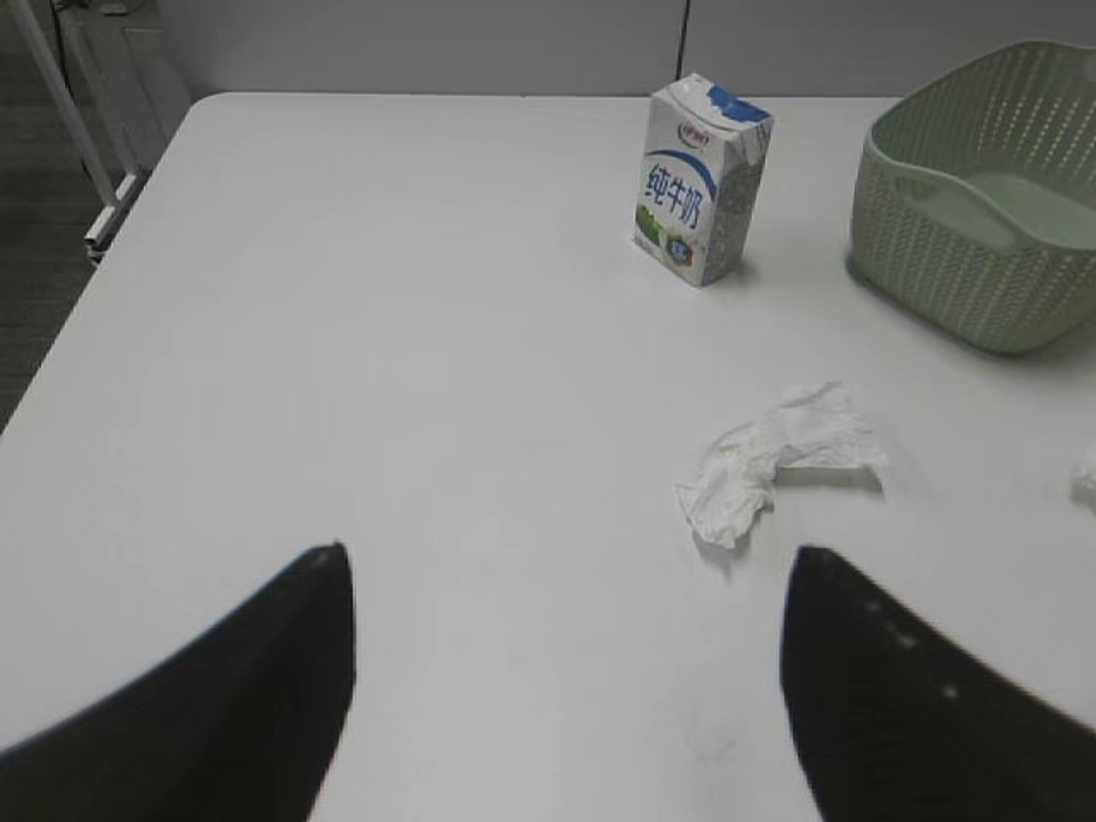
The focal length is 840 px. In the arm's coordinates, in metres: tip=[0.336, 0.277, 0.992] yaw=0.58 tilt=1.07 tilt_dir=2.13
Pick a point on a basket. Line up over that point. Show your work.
Basket: pixel (959, 257)
Going straight down, the gripper lands: below the image
Error right in the image ≈ 0.224 m
Error up in the image ≈ 0.302 m
Image right, in the arm's axes = (cos(yaw), sin(yaw)) = (cos(0.58), sin(0.58)) = (0.836, 0.548)
Image up, in the arm's axes = (-sin(yaw), cos(yaw)) = (-0.548, 0.836)
Move = error right · image right + error up · image up = 0.224 · (0.836, 0.548) + 0.302 · (-0.548, 0.836) = (0.022, 0.375) m
Goal = tip + move = (0.336, 0.277) + (0.022, 0.375) = (0.358, 0.652) m
Distance to move = √(0.022² + 0.375²) = 0.376 m
Lined up before the move (within 0.02 m)? 0.376 ≥ 0.02, so no
